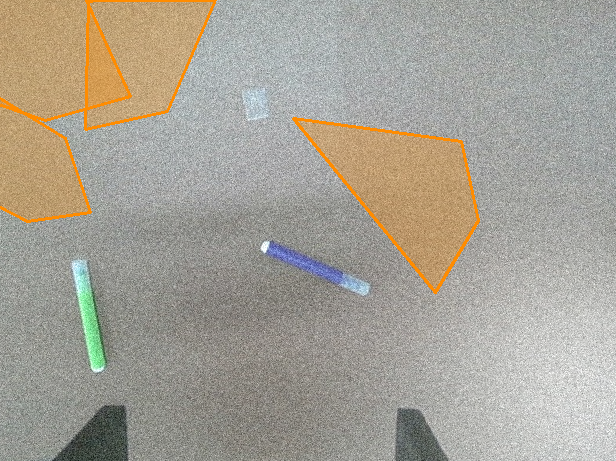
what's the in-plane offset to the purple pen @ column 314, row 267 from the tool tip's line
Right 35 millimeters, up 8 millimeters
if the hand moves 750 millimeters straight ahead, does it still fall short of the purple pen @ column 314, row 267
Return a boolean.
False
